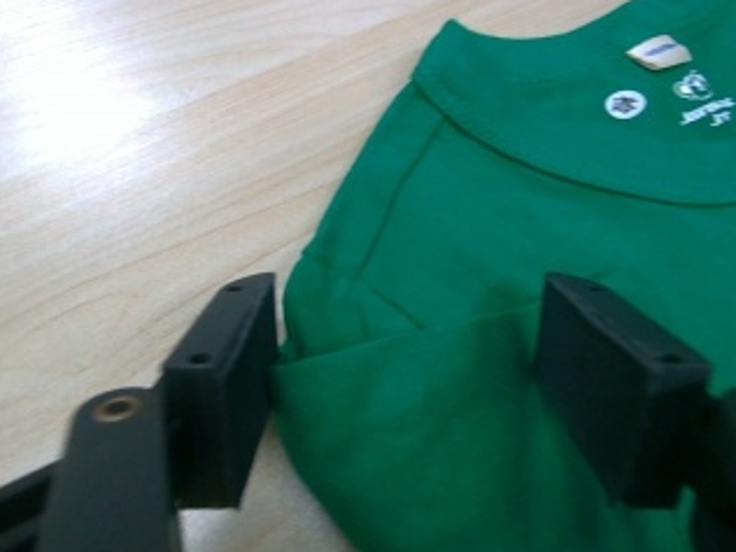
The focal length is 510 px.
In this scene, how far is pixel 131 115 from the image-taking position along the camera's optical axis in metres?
0.143

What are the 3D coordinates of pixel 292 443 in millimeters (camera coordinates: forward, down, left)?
(85, 28, 13)

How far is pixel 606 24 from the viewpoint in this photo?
0.159 meters

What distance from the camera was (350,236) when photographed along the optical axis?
11.7 cm

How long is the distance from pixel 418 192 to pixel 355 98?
4.0 cm

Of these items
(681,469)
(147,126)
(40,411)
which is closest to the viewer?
(681,469)

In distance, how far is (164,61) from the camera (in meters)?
0.153

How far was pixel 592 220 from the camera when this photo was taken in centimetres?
12.5

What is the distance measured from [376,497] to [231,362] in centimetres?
3.3

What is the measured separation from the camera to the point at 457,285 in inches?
4.61

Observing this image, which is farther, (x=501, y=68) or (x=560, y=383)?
(x=501, y=68)

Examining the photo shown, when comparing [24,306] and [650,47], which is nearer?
[24,306]

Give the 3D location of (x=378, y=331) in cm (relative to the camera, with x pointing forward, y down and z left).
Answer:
(9.6, 1.1, -0.2)

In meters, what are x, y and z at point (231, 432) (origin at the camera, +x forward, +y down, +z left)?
(0.068, 0.021, 0.018)

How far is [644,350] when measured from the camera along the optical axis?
67 millimetres

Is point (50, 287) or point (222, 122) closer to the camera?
point (50, 287)

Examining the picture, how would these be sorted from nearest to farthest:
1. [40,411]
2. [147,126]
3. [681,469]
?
1. [681,469]
2. [40,411]
3. [147,126]

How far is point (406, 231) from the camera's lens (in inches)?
4.80

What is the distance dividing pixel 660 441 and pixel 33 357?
0.390ft

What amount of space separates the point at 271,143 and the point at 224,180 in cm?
1.7

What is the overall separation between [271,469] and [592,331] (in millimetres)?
61

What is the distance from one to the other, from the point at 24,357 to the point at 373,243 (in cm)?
8.0

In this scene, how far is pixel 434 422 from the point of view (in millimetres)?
85
